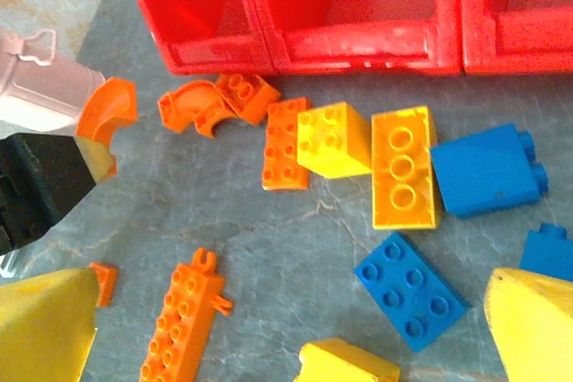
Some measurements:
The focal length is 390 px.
- Hooking the blue brick at column 409, row 288 and towing it leftward across the picture would take it which way, toward the centre or away from the centre?
= toward the centre
- Reading the picture as a north-up map, is the blue brick at column 409, row 288 further south than the orange brick at column 282, row 174?
= yes
- A caption banner slides in from one edge of the photo. From which edge, top or bottom, must it come to cover the orange brick at column 282, row 174 before the blue brick at column 409, row 288?
= top
- Would shoving the blue brick at column 409, row 288 leftward bring it closer to the middle of the picture?
= yes
